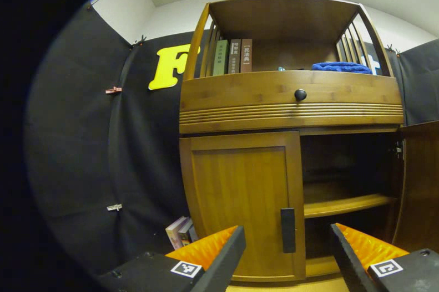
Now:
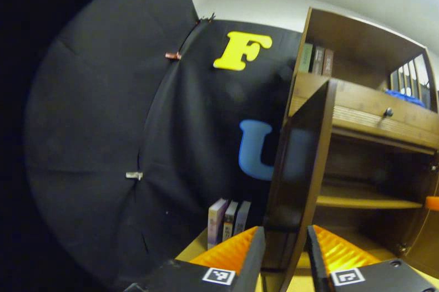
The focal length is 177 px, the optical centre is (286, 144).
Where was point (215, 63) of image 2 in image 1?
[150, 86]
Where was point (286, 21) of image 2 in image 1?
hidden
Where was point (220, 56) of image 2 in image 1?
[153, 77]
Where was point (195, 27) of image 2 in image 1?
[128, 55]
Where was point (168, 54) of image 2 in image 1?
[108, 90]
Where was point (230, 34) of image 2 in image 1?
[159, 52]
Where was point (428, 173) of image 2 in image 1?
[395, 156]
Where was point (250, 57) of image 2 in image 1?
[180, 70]
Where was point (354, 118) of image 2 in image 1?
[254, 114]
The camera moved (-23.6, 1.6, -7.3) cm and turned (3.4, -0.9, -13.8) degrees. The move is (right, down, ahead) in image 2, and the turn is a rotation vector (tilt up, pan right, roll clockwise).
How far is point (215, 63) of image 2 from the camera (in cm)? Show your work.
Same point in image 1: (150, 86)
Lens distortion: too large to triangulate
Estimated depth ≈ 81.8 cm
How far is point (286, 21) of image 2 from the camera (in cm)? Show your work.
Same point in image 1: hidden, so can't triangulate
Estimated depth ≈ 97.1 cm
